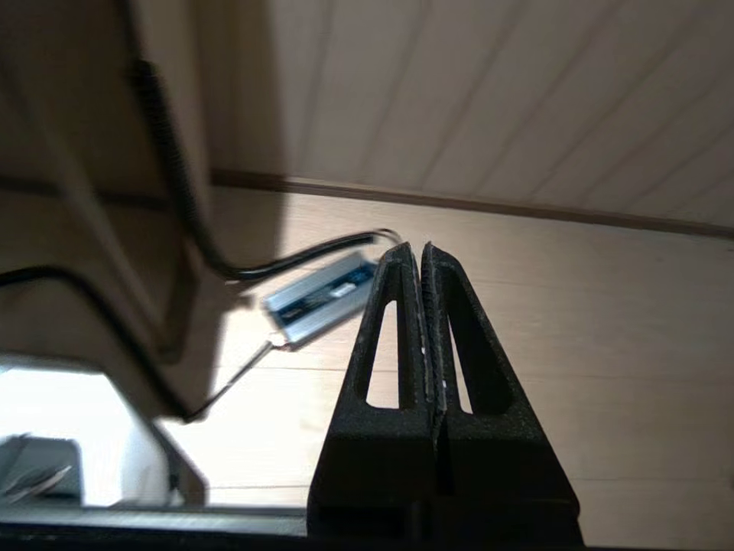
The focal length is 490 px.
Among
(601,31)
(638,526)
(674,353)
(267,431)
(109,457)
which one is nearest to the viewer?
(109,457)

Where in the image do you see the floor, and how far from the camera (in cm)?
(610, 321), 122.7 cm

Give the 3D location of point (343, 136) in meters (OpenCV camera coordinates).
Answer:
(-0.048, -0.284, 1.012)

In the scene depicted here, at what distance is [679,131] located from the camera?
963mm

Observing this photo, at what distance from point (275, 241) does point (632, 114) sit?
2.530ft

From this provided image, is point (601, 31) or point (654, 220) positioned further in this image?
point (654, 220)

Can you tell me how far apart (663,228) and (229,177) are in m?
1.178

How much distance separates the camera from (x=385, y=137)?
1.010 meters

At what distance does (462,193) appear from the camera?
122.7cm

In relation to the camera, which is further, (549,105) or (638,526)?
(638,526)

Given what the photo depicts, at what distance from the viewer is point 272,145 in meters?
1.045

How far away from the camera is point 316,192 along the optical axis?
1.173m

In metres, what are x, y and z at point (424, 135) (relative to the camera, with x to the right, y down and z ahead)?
(0.117, -0.284, 1.001)

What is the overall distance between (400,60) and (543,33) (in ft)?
0.734

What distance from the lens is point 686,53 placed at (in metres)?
0.774

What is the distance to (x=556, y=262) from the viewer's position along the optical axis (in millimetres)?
1249

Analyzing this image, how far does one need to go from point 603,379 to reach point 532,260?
32.9 centimetres

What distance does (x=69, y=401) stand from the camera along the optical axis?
59.5 cm
